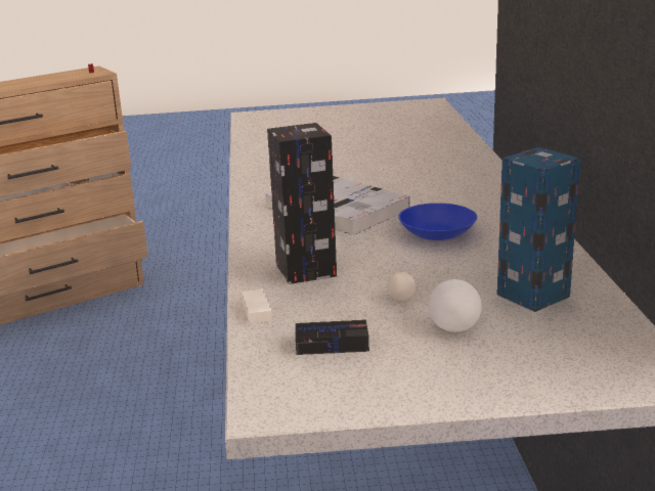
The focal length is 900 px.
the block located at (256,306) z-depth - 120 cm
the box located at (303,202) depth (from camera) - 126 cm
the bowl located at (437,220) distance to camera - 149 cm
